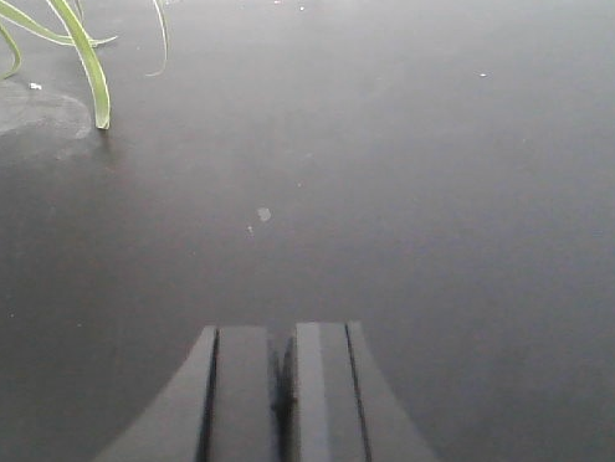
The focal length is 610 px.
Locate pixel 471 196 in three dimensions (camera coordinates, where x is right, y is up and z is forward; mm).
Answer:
(103, 22, 390)

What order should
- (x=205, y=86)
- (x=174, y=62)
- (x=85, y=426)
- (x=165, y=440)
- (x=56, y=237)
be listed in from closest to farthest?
(x=165, y=440) < (x=85, y=426) < (x=56, y=237) < (x=205, y=86) < (x=174, y=62)

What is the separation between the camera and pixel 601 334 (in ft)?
0.98

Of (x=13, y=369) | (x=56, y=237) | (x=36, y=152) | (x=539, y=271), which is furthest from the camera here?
(x=36, y=152)

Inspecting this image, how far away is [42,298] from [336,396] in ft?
0.88

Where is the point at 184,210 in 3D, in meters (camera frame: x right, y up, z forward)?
(-0.078, 0.013, 0.383)

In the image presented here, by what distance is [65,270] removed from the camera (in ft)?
1.11

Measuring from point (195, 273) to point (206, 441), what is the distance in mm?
253

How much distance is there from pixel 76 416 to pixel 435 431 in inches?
6.01

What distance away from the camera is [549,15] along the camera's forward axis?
25.74 inches

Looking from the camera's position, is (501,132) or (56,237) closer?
(56,237)

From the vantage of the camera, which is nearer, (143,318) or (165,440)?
(165,440)

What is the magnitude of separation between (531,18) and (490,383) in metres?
0.50

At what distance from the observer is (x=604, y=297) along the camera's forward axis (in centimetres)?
31.8

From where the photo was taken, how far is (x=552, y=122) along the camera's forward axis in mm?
464

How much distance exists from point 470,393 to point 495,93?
30.8 centimetres

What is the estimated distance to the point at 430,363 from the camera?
28.5 centimetres

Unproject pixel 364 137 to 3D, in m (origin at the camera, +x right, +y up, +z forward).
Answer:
(0.042, 0.070, 0.453)

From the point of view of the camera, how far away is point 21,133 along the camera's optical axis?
466 mm

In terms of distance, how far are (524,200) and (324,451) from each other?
0.33m

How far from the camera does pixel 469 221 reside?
37.0 cm

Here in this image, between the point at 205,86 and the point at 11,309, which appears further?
the point at 205,86

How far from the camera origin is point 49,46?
0.61m
